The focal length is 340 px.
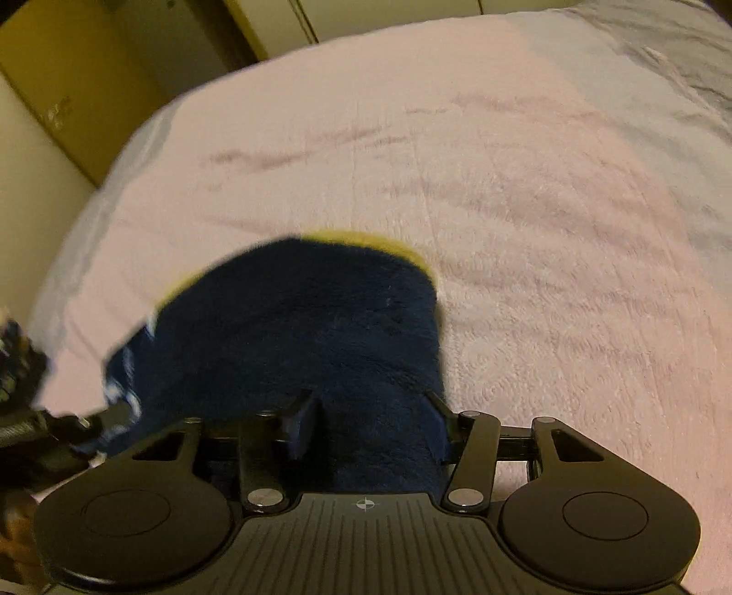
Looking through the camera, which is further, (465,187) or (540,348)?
(465,187)

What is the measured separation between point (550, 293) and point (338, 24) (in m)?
1.82

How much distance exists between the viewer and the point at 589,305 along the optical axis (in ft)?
0.58

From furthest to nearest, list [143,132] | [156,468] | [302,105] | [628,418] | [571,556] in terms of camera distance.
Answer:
[143,132], [302,105], [628,418], [156,468], [571,556]

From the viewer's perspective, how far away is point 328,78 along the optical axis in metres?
0.49

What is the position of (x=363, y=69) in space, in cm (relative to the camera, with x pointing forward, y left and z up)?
(46.4, -1.5, 41.9)

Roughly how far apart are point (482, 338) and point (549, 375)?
0.05 metres

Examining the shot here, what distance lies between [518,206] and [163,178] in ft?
1.98

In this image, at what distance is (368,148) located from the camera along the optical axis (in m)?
0.34

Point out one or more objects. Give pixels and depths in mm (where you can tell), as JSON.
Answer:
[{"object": "yellow-brown cupboard", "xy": [69, 78]}, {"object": "pink bedspread", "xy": [526, 206], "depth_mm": 232}]

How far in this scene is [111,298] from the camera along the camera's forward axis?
1.335ft

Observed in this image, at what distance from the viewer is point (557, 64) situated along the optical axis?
1.051 feet

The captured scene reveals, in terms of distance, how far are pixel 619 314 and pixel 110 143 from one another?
2044mm

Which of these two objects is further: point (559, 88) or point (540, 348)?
point (559, 88)

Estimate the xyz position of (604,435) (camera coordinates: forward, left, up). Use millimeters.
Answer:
(141, -137, -64)

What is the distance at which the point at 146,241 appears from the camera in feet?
1.44

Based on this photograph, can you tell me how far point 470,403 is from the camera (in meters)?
0.18

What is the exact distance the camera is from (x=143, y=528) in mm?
43
